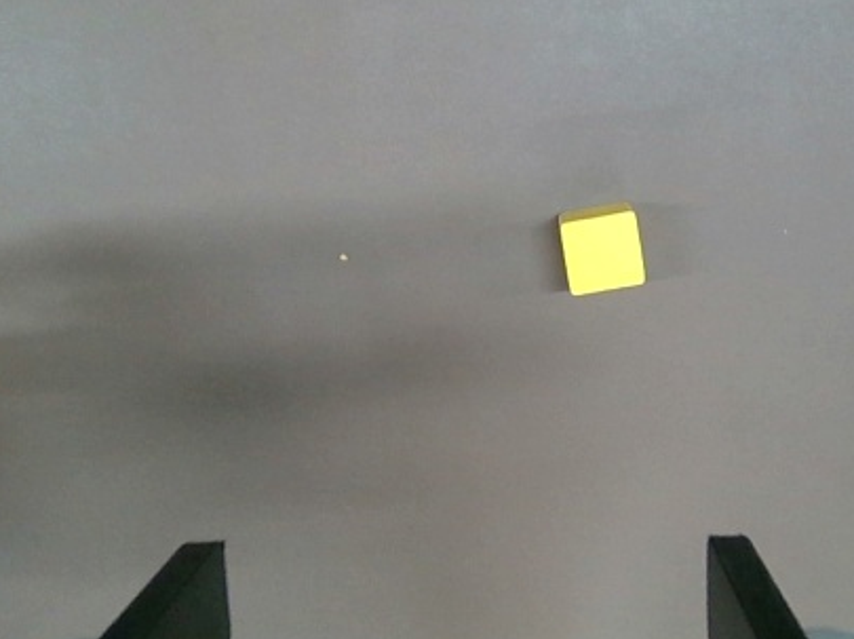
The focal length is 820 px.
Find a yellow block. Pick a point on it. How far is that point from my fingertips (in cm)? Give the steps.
Where the fingertips would meet: at (468, 553), depth ~ 16.4 cm
Yellow block: at (604, 252), depth ~ 53.5 cm
Ahead = object depth - fingertip depth = 53.5 - 16.4 = 37.1 cm
Right of the fingertips ~ 6.4 cm
Down from the fingertips ~ -6.3 cm
Distance = sqrt(ahead**2 + right**2 + down**2) = sqrt(37.1**2 + 6.4**2 + (-6.3)**2) = 38.2 cm
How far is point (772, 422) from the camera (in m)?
0.60
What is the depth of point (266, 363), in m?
0.60
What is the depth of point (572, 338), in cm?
59.3
